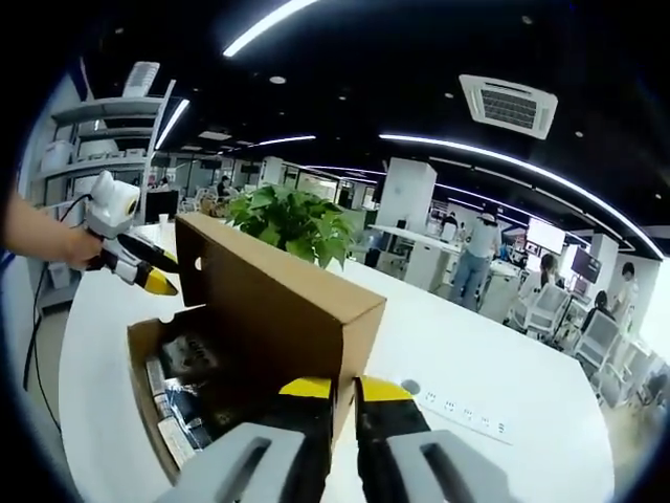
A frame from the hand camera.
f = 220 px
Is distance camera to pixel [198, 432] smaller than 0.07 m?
nope
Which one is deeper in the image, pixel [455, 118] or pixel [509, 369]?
The more distant is pixel [455, 118].
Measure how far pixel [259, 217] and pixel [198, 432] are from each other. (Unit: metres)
roughly 0.50 m
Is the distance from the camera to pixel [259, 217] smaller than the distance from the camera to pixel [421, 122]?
yep
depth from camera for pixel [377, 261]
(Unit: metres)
3.91 m, roughly.
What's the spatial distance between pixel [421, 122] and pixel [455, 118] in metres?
My estimate is 0.65 m.
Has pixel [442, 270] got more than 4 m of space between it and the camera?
nope
